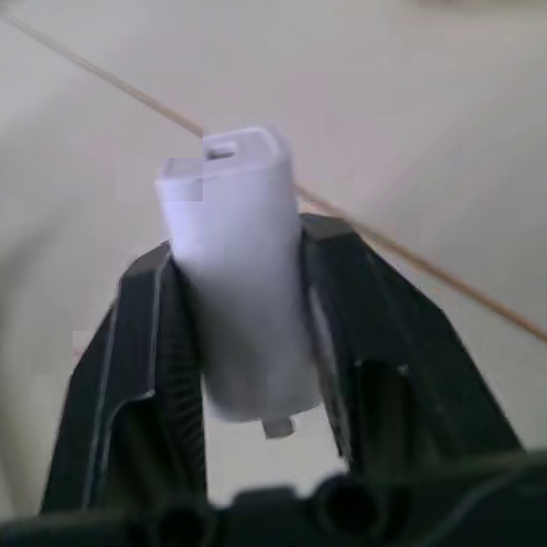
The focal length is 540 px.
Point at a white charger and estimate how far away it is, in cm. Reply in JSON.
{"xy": [235, 282], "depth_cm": 8.2}
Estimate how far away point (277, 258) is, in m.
0.081
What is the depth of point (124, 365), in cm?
6.6
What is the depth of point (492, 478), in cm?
5.0
